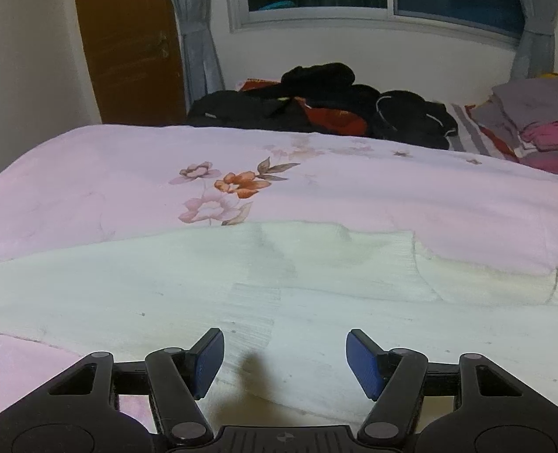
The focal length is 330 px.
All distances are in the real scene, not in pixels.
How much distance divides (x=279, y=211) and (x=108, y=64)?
238.8cm

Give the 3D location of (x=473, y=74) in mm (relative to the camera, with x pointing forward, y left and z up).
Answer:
(1438, -1057, 863)

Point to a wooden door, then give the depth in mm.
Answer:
[127,41], 1828 mm

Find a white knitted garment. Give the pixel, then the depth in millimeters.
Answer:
(330,304), 218 millimeters

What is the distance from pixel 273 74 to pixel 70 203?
1.669 metres

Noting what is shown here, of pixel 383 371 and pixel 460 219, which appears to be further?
pixel 460 219

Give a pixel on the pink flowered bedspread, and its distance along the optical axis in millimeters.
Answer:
(109,172), 409 millimeters

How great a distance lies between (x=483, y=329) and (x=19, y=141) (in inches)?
100.11

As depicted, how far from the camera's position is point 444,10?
133.2 cm

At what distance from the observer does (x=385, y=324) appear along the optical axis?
0.201 metres

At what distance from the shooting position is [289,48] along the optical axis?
1.670 metres

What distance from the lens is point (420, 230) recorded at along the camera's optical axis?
0.274 meters

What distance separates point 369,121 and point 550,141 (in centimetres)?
72.6

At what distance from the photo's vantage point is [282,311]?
0.216m

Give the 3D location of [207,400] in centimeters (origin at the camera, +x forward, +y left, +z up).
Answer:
(16.7, 4.2, -9.9)

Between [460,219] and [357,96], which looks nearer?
[460,219]

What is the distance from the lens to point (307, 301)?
0.727 feet

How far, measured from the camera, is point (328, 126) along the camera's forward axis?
3.420ft

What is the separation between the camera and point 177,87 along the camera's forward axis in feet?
6.407

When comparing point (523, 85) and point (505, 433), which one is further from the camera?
point (523, 85)
